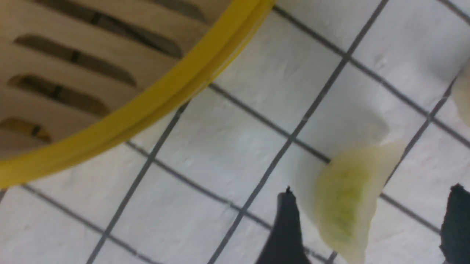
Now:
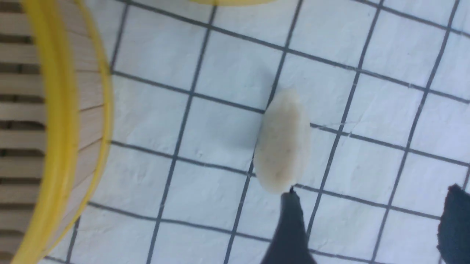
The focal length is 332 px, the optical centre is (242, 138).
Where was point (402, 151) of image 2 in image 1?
out of view
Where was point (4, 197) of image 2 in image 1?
[64, 33]
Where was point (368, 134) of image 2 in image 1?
out of view
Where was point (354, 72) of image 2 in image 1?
out of view
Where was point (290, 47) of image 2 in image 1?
out of view
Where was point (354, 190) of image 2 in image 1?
out of view
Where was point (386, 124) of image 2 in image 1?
out of view
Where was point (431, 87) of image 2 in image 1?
out of view
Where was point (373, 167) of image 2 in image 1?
out of view
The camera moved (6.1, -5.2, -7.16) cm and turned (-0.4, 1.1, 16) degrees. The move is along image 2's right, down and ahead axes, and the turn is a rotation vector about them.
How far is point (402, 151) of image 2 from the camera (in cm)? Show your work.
Match in image 1: out of view, so can't triangulate
Estimated depth ≈ 23.4 cm
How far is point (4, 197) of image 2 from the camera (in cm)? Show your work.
Match in image 1: (64, 33)
Lens distortion: small
Corrected for the turn = (64, 33) rotated by (0.4, -1.1, -16) degrees = (33, 84)
Parallax in y = 84 - 197 = -113 px
Pixels from centre = 84 - 138 = -54 px
Depth = (focal length × move down - pixels from centre × move ahead) / parallax = (332 × (-5.2) - (-54) × (-7.16)) / (-113) = (-1726.4 - 386.64) / (-113) = -2113.04 / (-113) = 18.7 cm
